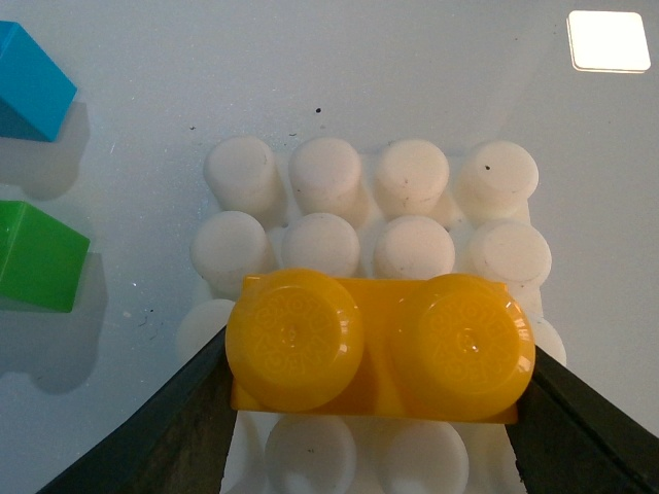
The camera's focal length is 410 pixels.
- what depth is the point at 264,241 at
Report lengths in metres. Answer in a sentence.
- Along the camera's viewing axis, the point at 264,241 is 0.139 m out.
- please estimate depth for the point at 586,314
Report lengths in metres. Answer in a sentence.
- Along the camera's viewing axis, the point at 586,314 is 0.153 m out.
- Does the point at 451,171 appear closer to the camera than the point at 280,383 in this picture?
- No
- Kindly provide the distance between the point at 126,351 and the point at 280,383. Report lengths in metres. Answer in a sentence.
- The direct distance between the point at 126,351 and the point at 280,383 works out to 0.110 m.
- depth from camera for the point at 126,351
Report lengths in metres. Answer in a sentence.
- In this image, the depth of the point at 126,351 is roughly 0.155 m.
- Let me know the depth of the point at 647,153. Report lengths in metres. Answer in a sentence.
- Relative to the camera, the point at 647,153 sits at a depth of 0.175 m.
